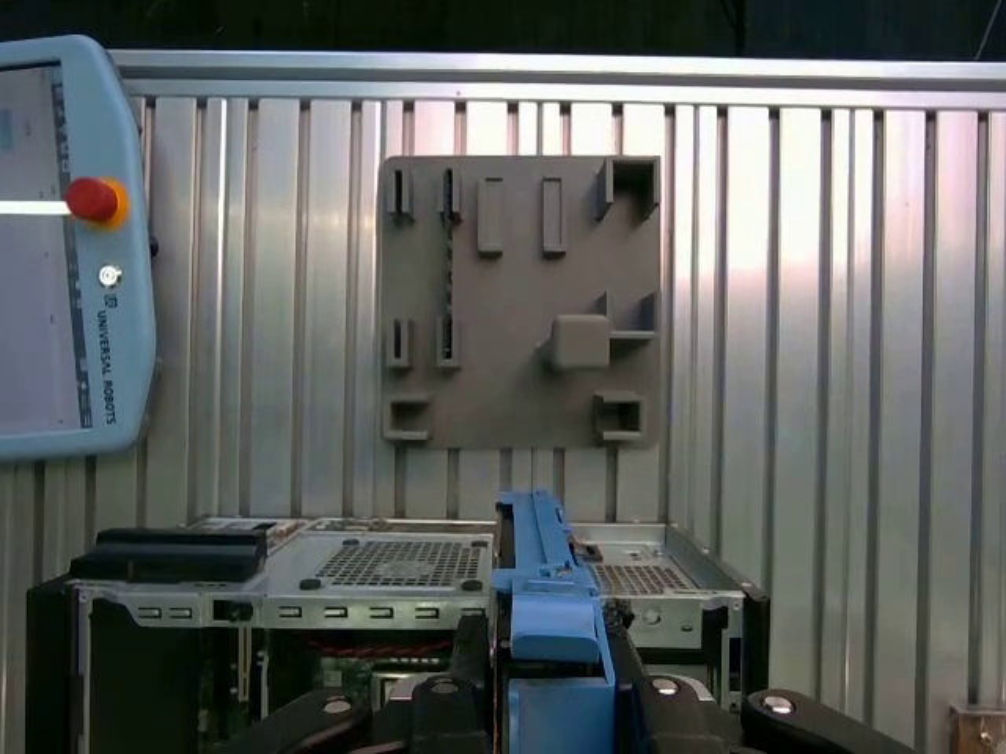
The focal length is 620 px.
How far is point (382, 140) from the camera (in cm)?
46.8
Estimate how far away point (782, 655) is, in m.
0.467
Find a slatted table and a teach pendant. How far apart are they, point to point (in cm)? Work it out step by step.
Slatted table: at (818, 314), depth: about 46.8 cm
Teach pendant: at (63, 253), depth: about 43.2 cm
Gap across the image: about 54.9 cm
Depth gap = 46.8 - 43.2 = 3.6 cm
Total distance = sqrt(gap across the image^2 + depth gap^2) = sqrt(54.9^2 + 3.6^2) = 55.0 cm
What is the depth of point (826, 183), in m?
0.469
